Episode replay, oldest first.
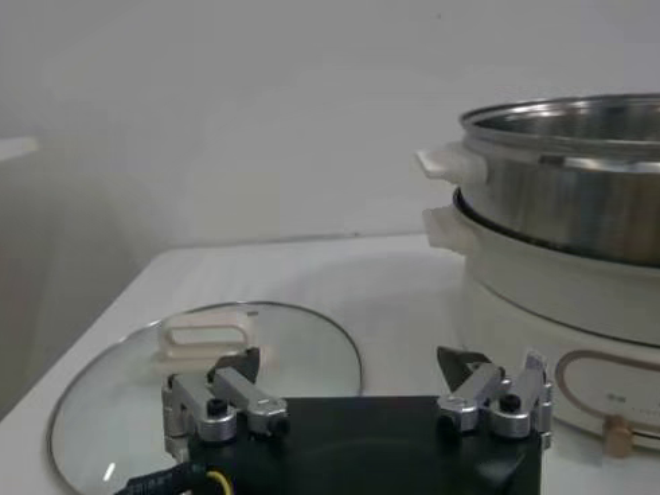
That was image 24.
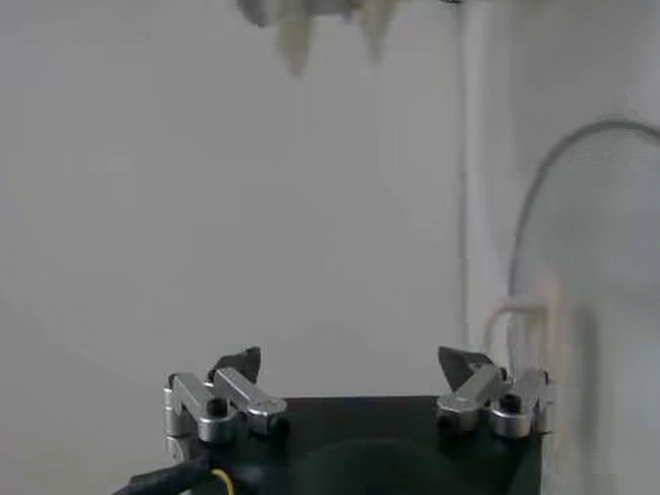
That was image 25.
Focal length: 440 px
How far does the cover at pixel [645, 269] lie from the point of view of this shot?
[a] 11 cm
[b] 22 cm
[b]
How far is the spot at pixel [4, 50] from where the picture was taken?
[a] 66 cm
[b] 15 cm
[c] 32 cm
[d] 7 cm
[a]
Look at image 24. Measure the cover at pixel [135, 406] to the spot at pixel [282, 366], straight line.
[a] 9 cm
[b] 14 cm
[b]
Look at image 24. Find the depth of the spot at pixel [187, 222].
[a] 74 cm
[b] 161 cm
[a]
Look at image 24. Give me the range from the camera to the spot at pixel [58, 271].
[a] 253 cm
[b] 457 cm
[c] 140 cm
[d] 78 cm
[d]
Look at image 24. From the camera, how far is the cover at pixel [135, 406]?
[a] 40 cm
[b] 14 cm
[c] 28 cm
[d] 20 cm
[a]
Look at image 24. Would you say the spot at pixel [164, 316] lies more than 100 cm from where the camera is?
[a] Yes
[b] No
[b]
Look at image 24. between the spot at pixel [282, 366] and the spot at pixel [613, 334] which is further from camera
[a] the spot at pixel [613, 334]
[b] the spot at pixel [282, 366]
[b]
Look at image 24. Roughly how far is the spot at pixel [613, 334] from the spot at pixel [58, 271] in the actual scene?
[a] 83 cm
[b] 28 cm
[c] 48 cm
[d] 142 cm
[a]
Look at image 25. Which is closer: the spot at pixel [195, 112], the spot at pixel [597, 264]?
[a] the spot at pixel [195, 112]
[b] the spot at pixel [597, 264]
[b]
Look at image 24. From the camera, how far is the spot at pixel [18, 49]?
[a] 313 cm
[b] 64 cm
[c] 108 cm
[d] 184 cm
[b]
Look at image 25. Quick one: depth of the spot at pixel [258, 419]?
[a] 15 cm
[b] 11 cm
[a]
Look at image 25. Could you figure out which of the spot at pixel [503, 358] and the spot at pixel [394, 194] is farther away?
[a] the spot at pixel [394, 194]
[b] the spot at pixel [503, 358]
[a]
